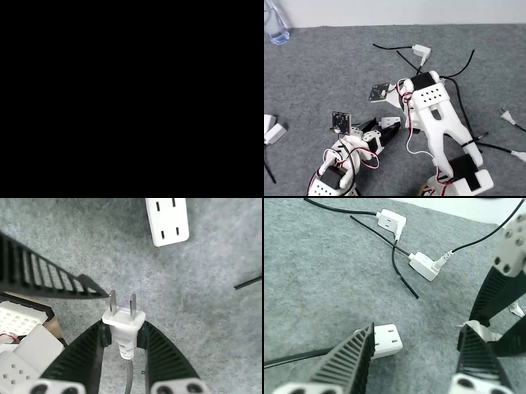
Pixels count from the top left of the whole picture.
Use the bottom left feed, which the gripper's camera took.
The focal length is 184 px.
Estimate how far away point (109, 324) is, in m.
0.11
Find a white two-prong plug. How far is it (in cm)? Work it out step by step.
Location: (123, 321)
Endpoints: (102, 317), (139, 329)
Apparent size = √((139 - 102)² + (329 - 317)²) = 39 px
True size ≈ 2.3 cm
Depth = focal length × true size / apparent size = 184 × 2.3 / 39 = 10.9 cm
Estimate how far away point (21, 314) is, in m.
0.21
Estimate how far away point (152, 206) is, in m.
0.14
